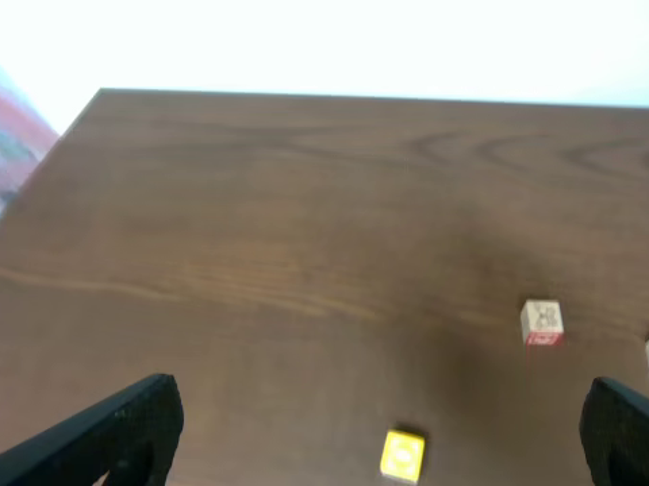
finger-to-block near (541,311) gap - 14 inches
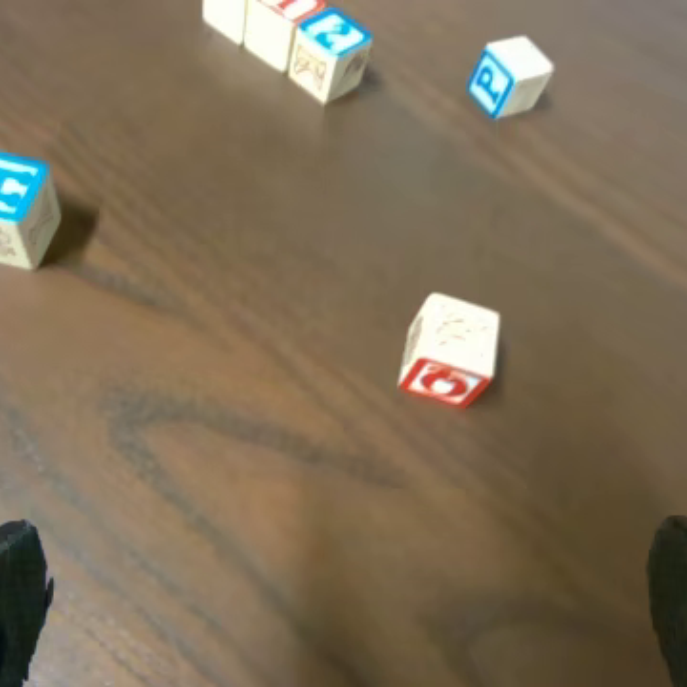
finger-to-white block near (333,41) gap - 11 inches
